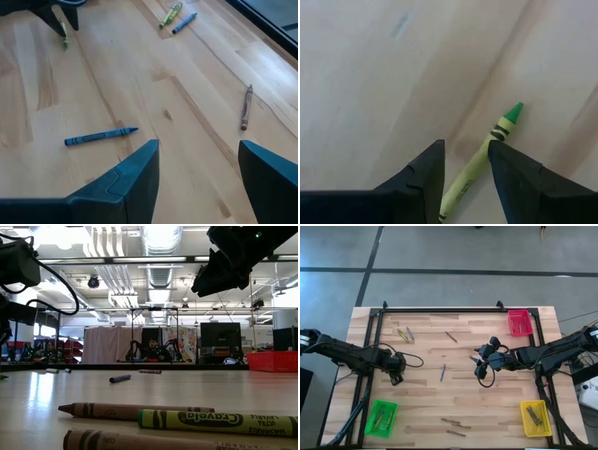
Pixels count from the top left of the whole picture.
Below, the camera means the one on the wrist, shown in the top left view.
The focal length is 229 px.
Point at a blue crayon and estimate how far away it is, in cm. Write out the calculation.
Pixel: (99, 137)
Edges: (64, 142), (138, 128)
Size in pixels = √((138 - 64)² + (142 - 128)²) = 75 px
Physical size ≈ 9.2 cm
Depth = focal length × physical size / size in pixels = 229 × 9.2 / 75 = 28.1 cm
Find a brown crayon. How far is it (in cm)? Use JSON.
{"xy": [245, 109], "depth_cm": 34.3}
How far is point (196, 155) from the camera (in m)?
0.292
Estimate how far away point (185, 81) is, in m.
0.370
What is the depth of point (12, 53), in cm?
38.3
